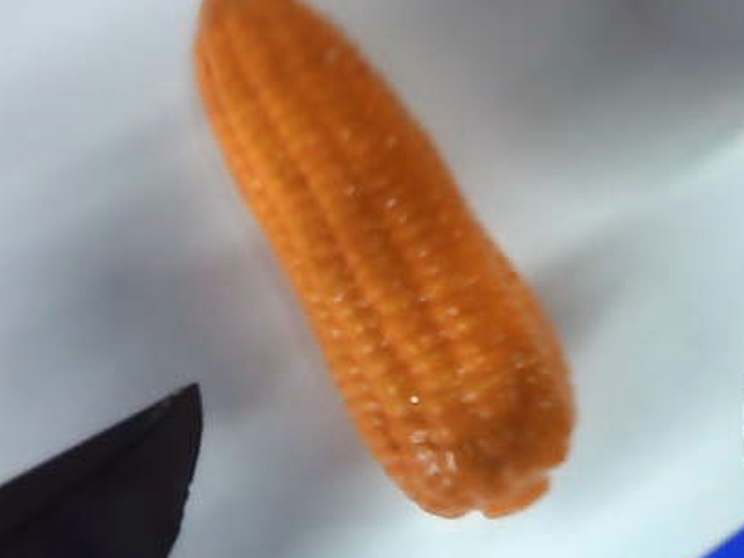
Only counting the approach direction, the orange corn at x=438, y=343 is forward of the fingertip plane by 2 cm.
